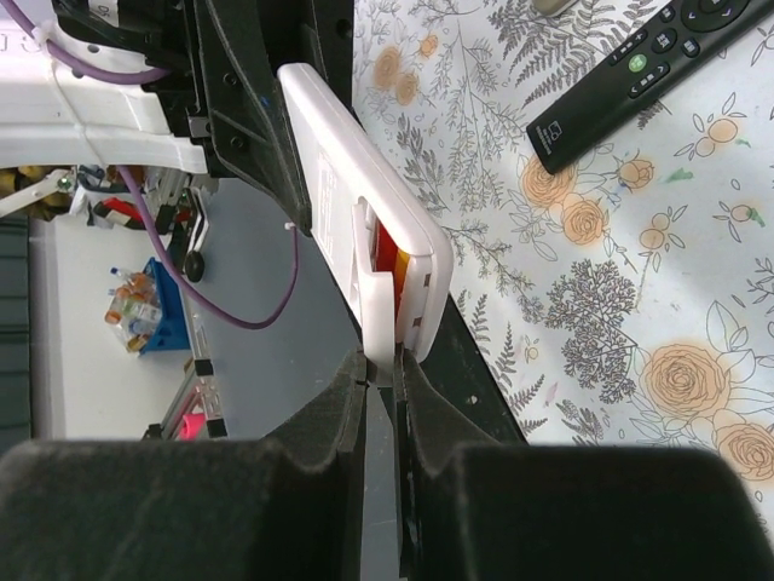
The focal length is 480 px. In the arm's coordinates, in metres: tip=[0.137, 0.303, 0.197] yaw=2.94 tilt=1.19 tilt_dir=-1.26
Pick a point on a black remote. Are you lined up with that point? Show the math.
Black remote: pixel (689, 30)
Spot straight below the gripper: (637, 345)
Gap right in the image ≈ 0.039 m
Gap up in the image ≈ 0.158 m
Image right, in the arm's axes = (cos(yaw), sin(yaw)) = (cos(2.94), sin(2.94)) = (-0.980, 0.200)
Image up, in the arm's axes = (-sin(yaw), cos(yaw)) = (-0.200, -0.980)
Move = gap right × image right + gap up × image up = 0.039 × (-0.980, 0.200) + 0.158 × (-0.200, -0.980) = (-0.070, -0.147) m
Target = tip + move = (0.137, 0.303) + (-0.070, -0.147) = (0.067, 0.156) m
Distance to move = √((-0.070)² + (-0.147)²) = 0.163 m
Lined up (within 0.02 m)? 0.163 ≥ 0.02, so no
